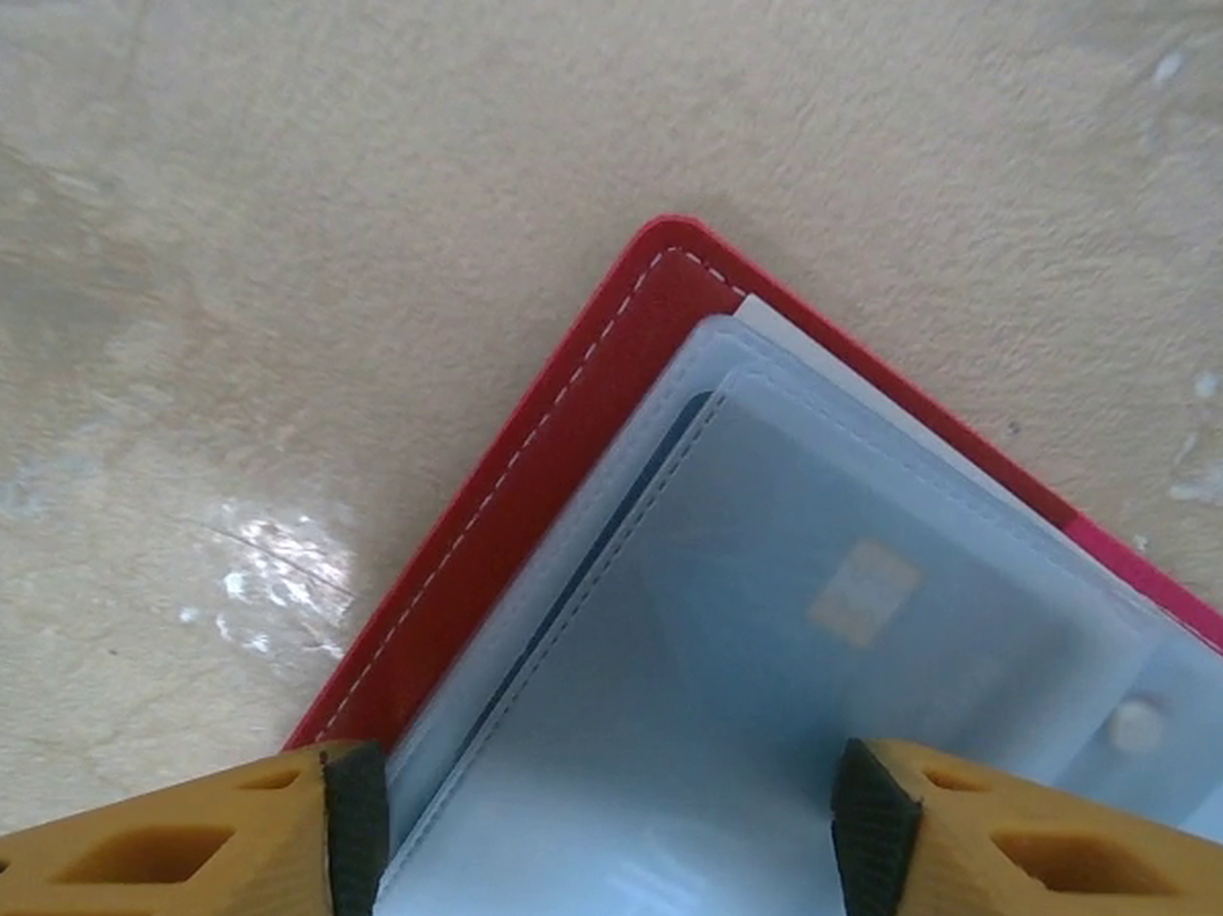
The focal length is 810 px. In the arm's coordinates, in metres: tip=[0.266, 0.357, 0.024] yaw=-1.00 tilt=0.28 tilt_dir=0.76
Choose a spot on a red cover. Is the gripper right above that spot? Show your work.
Red cover: at (677, 275)
Going straight down, the gripper lands at: (612, 769)
Offset right in the picture ≈ 0.007 m
Offset up in the picture ≈ 0.057 m
Picture right, in the arm's axes = (cos(yaw), sin(yaw)) = (cos(-1.00), sin(-1.00)) = (0.540, -0.841)
Picture up, in the arm's axes = (-sin(yaw), cos(yaw)) = (0.841, 0.540)
Move = offset right · picture right + offset up · picture up = 0.007 · (0.540, -0.841) + 0.057 · (0.841, 0.540) = (0.052, 0.025) m
New position = tip + move = (0.266, 0.357) + (0.052, 0.025) = (0.318, 0.382) m
Length of the move = √(0.052² + 0.025²) = 0.058 m
Lined up (within 0.02 m)? 0.058 ≥ 0.02, so no
